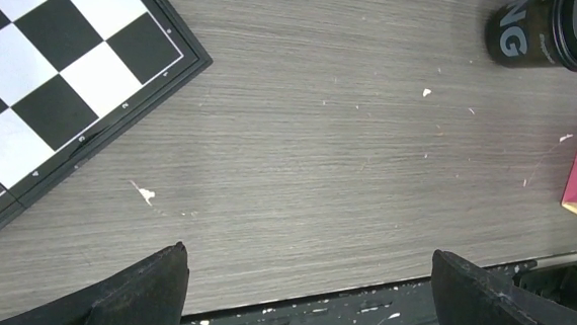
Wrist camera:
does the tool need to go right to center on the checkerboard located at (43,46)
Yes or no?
no

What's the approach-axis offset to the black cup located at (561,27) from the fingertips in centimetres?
The black cup located at (561,27): 28 cm.

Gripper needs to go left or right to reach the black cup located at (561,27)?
Right, no doubt.

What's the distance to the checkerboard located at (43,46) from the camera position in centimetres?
Roughly 27 cm.

